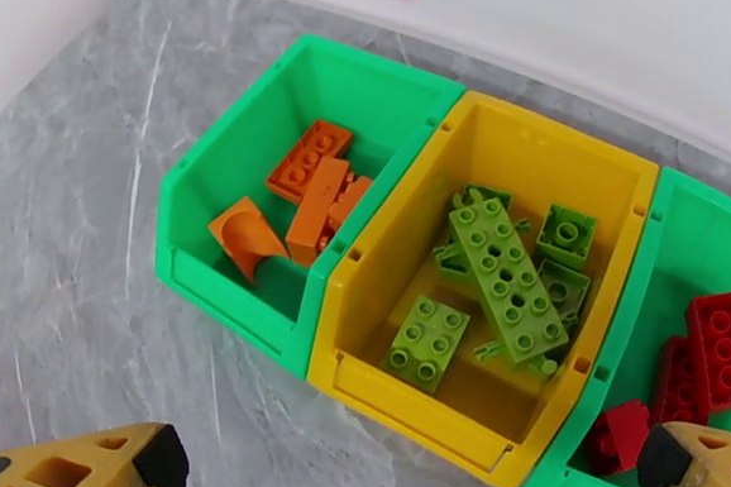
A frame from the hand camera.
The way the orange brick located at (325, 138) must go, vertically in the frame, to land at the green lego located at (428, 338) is down.
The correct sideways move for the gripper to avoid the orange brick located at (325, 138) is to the right.
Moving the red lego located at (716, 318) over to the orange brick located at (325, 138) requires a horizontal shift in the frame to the left.
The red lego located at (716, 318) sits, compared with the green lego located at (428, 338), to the right in the photo.
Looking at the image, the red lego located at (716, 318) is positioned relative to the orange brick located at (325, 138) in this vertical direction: down.
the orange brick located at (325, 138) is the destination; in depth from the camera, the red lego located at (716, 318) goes farther
